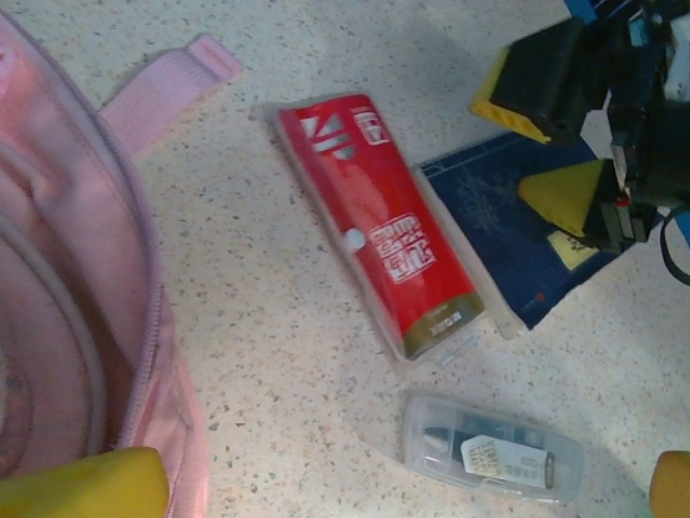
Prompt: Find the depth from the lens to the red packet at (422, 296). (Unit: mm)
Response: 288 mm

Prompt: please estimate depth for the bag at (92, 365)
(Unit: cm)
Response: 15.9 cm

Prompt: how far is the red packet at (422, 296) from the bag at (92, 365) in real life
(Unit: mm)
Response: 174 mm

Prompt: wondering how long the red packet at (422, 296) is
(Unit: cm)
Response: 16.1 cm

